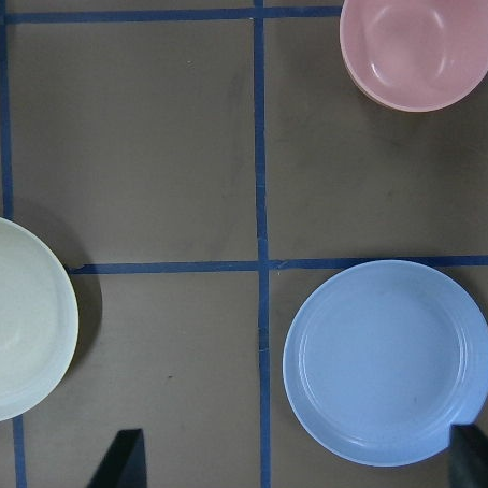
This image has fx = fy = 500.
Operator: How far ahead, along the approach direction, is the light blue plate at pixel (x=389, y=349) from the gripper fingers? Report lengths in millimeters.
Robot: 327
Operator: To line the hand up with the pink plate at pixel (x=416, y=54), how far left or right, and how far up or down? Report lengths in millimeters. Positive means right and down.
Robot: [+138, -222]
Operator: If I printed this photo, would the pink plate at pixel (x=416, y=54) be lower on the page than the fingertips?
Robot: no
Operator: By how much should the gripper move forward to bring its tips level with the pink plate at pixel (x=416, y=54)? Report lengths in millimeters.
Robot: 332
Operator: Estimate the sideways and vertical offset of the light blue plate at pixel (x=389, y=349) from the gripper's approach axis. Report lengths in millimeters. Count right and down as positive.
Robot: [+118, +63]
